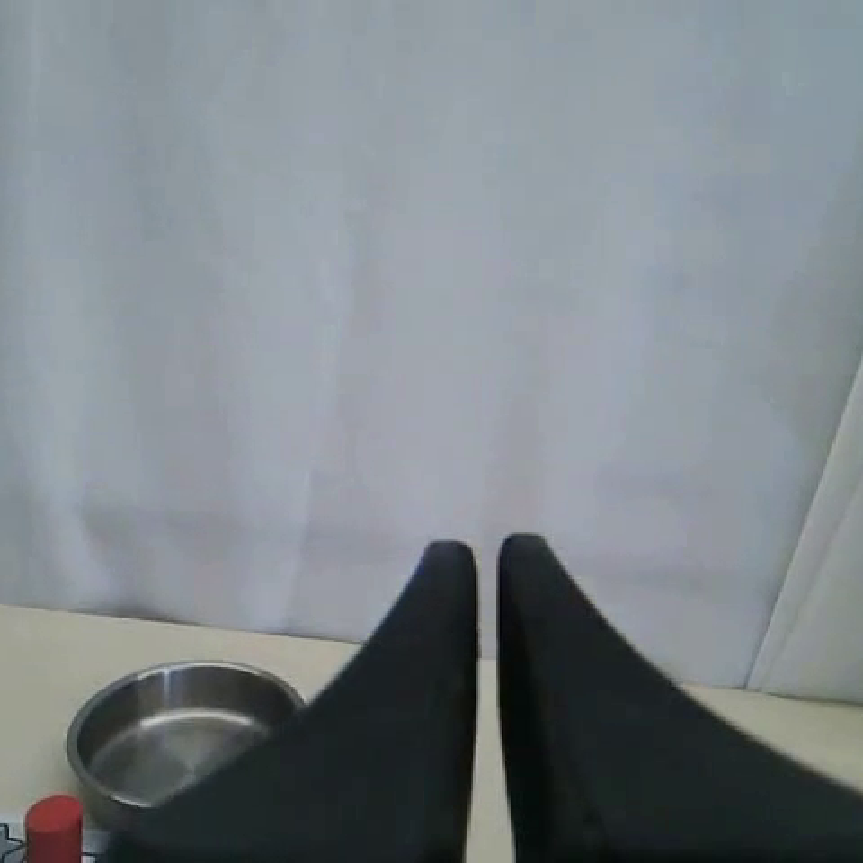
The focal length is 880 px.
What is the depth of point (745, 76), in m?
0.736
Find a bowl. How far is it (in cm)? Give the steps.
Position in the image: (90, 741)
Edge pixels: (78, 780), (258, 669)
Apparent size = √((258 - 78)² + (780 - 669)²) = 211 px
Real size ≈ 17.5 cm
Distance = focal length × real size / apparent size = 880 × 17.5 / 211 = 73.0 cm
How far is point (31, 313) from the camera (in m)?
0.833
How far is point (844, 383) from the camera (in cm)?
80.9
